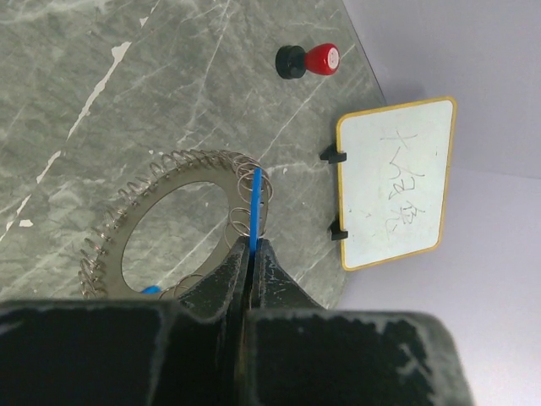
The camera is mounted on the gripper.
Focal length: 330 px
- Is the surface at (327, 121) nearer the camera than the surface at (522, 239), or is it the reverse?
- the surface at (327, 121)
- Could you tell me how far apart the surface at (496, 125) and the surface at (450, 302) really are?
- 13.6 inches
- Which of these two is further from the camera: the surface at (254, 150), the surface at (450, 302)?
- the surface at (450, 302)
- The surface at (496, 125) vs the surface at (99, 115): is the first one nearer the camera? (Y/N)
- N
